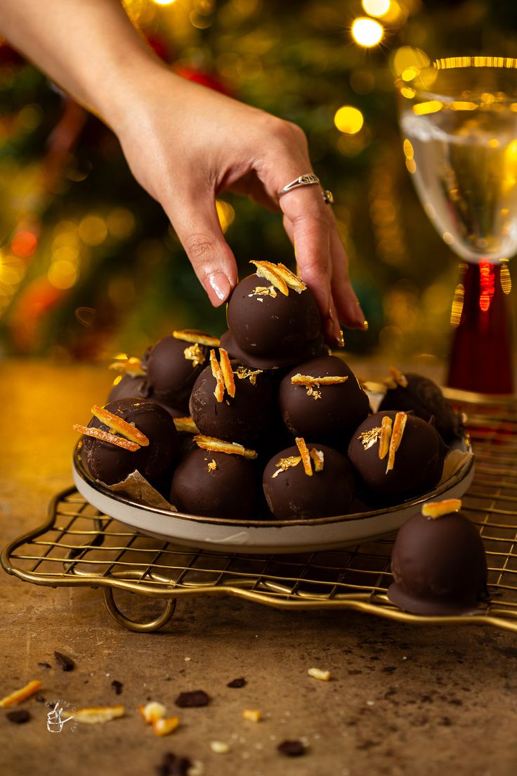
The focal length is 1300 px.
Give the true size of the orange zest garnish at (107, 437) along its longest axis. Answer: 32 millimeters
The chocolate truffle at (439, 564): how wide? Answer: 39 millimeters
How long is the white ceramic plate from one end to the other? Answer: 161 millimeters
